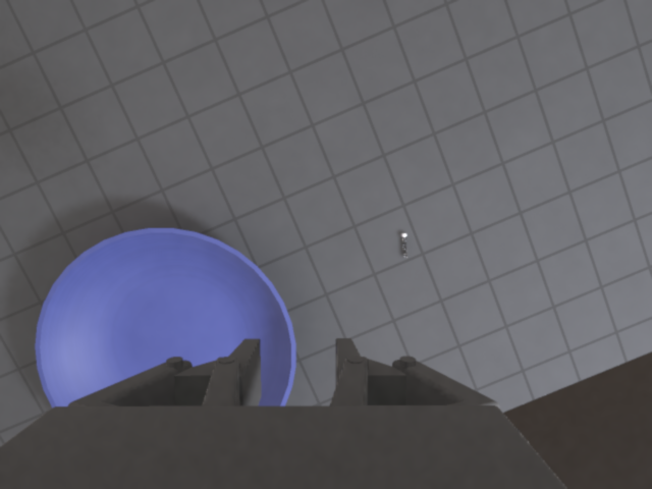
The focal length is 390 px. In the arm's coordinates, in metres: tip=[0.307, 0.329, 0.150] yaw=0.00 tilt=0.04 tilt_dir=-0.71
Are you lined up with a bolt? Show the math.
Bolt: pixel (404, 243)
Going straight down, the gripper lands at: (306, 280)
Gap right in the picture ~ 0.070 m
Gap up in the picture ~ 0.026 m
Picture right, in the arm's axes = (cos(yaw), sin(yaw)) = (cos(0.00), sin(0.00)) = (1.000, 0.000)
Picture up, in the arm's axes = (-sin(yaw), cos(yaw)) = (0.000, 1.000)
Move = gap right * picture right + gap up * picture up = 0.070 * (1.000, 0.000) + 0.026 * (0.000, 1.000) = (0.070, 0.026) m
New position = tip + move = (0.307, 0.329) + (0.070, 0.026) = (0.377, 0.355) m
Distance to move = sqrt(0.070**2 + 0.026**2) = 0.075 m
Lined up (within 0.02 m)? 0.075 >= 0.02, so no
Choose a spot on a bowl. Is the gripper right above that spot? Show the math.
Bowl: pixel (159, 314)
Going straight down, the gripper lands at: (306, 280)
Gap right in the picture ~ -0.106 m
Gap up in the picture ~ -0.024 m
Picture right, in the arm's axes = (cos(yaw), sin(yaw)) = (cos(0.00), sin(0.00)) = (1.000, 0.000)
Picture up, in the arm's axes = (-sin(yaw), cos(yaw)) = (0.000, 1.000)
Move = gap right * picture right + gap up * picture up = -0.106 * (1.000, 0.000) + (-0.024) * (0.000, 1.000) = (-0.106, -0.024) m
New position = tip + move = (0.307, 0.329) + (-0.106, -0.024) = (0.201, 0.305) m
Distance to move = sqrt((-0.106)**2 + (-0.024)**2) = 0.109 m
Lined up (within 0.02 m)? 0.109 >= 0.02, so no
